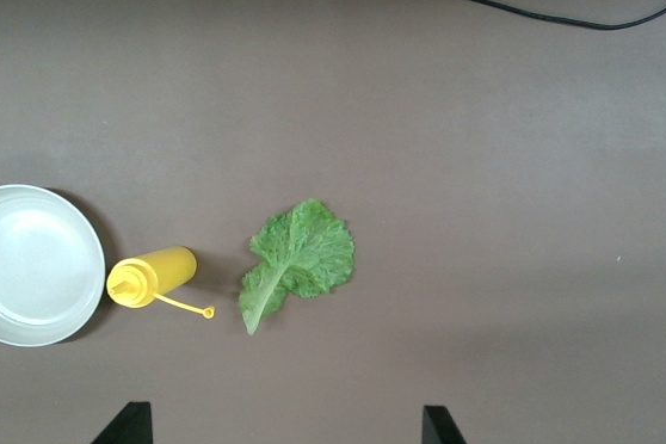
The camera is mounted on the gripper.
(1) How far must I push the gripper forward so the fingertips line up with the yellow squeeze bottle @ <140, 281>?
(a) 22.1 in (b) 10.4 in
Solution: b
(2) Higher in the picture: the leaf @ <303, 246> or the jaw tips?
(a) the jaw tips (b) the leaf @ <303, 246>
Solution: b
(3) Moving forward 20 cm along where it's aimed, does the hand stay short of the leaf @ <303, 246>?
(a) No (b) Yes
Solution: b
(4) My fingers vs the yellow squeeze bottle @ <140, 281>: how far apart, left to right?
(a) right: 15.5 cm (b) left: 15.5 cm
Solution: b
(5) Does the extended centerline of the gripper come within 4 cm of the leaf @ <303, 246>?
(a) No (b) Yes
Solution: b
